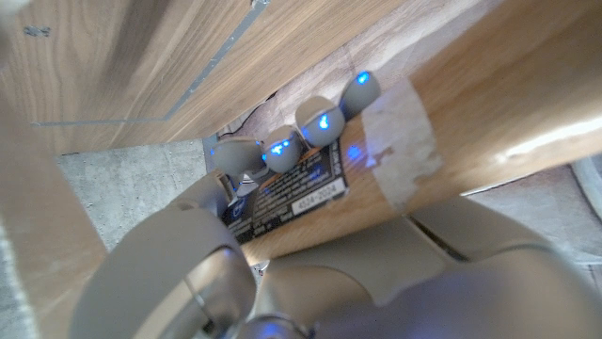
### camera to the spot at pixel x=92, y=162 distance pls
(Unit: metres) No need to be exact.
About 0.61m

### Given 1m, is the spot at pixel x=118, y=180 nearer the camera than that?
Yes

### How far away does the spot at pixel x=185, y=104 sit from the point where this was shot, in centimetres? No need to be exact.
About 52cm

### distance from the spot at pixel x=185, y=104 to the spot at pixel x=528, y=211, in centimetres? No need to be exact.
About 72cm

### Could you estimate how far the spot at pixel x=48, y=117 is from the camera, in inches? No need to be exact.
About 15in

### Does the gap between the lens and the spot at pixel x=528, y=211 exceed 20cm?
Yes

